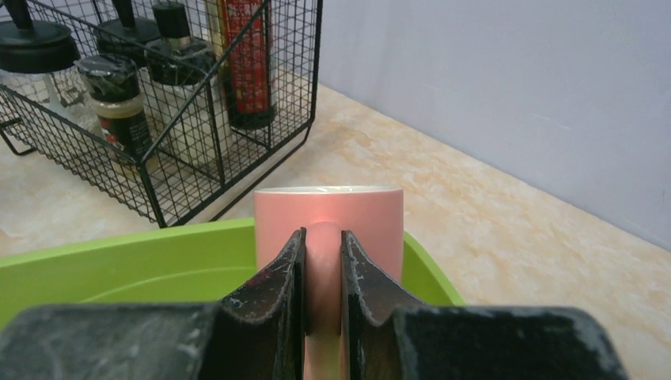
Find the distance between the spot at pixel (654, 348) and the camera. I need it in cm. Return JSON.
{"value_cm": 29.3}
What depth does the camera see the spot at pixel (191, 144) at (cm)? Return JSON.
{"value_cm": 33.1}
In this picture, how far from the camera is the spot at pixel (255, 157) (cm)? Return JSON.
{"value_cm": 39.3}
